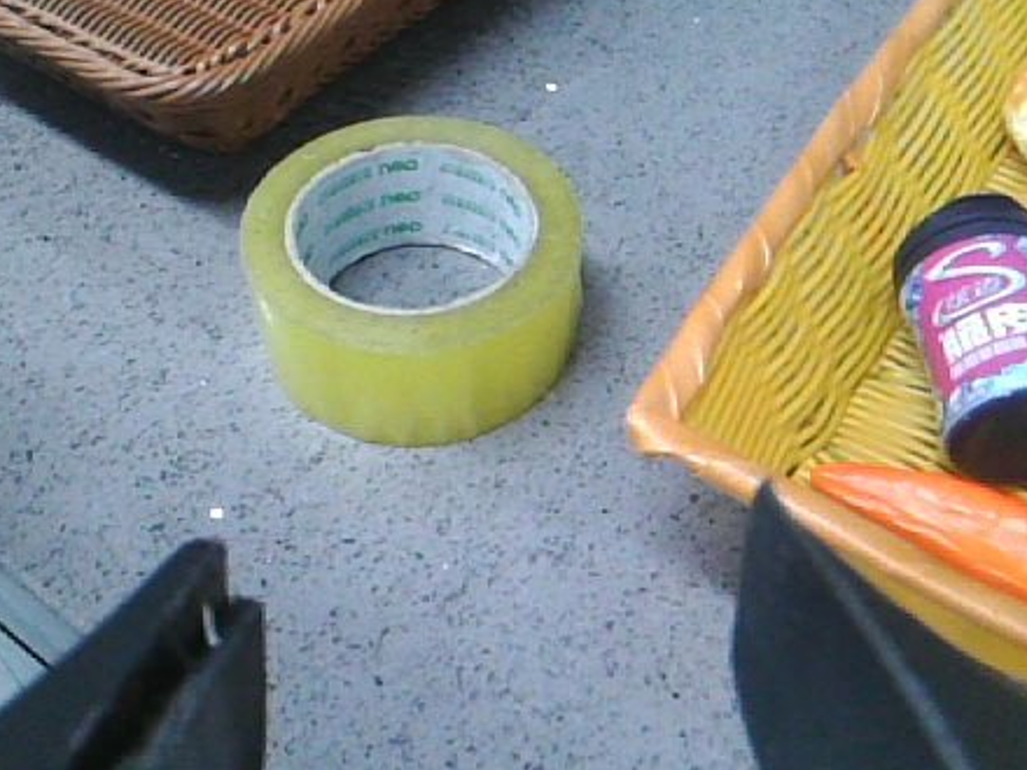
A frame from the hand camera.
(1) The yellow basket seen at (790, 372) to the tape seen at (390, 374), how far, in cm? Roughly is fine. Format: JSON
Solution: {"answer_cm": 12}
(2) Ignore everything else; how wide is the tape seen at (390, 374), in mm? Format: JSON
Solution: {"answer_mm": 103}
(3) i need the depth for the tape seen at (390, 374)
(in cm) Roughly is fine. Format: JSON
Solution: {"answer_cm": 34}
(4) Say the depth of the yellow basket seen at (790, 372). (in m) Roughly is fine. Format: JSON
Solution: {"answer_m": 0.34}
